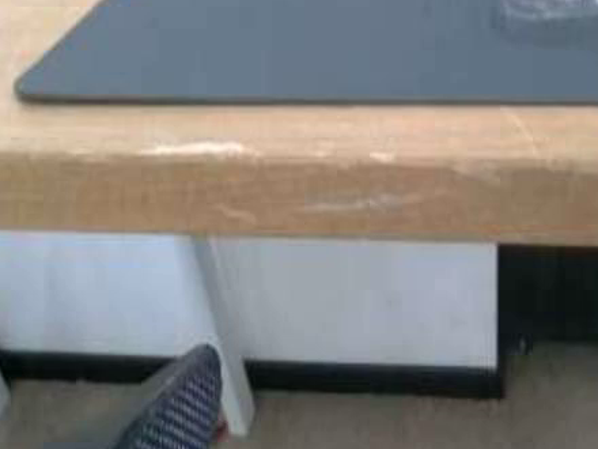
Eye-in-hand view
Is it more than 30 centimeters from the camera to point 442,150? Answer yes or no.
No.

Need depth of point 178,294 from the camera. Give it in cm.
115.6 centimeters.

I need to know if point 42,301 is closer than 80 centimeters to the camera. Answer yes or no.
No.

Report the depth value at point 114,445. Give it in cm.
9.4 centimeters.

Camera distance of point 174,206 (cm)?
21.8 centimeters.

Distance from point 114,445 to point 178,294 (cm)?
107.7 centimeters.

